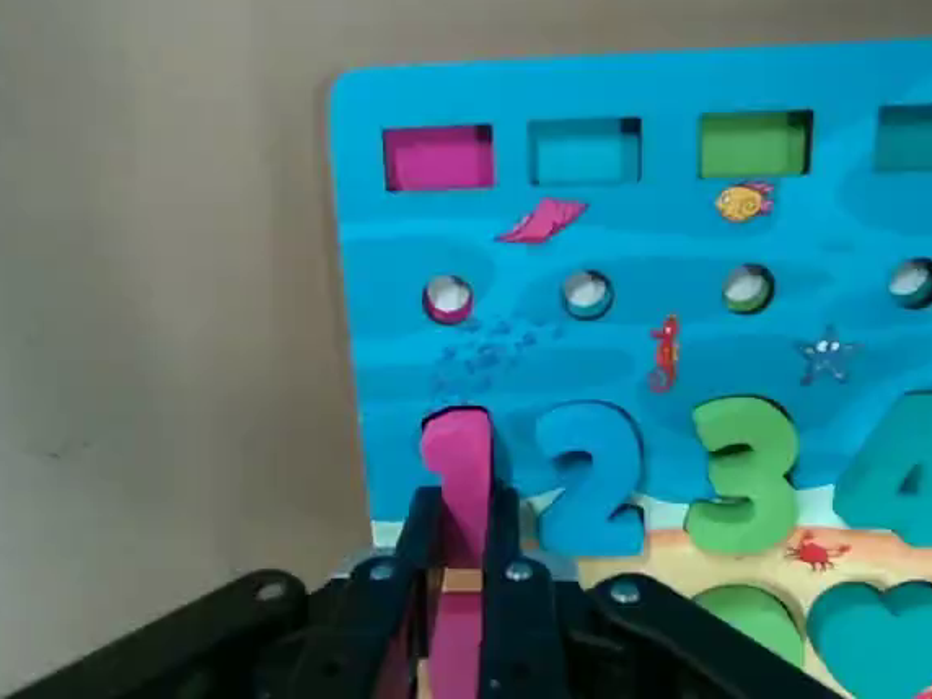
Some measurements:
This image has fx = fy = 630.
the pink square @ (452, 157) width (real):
1.4 centimeters.
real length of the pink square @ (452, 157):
2.4 centimeters.
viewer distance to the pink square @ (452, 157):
14.8 centimeters.
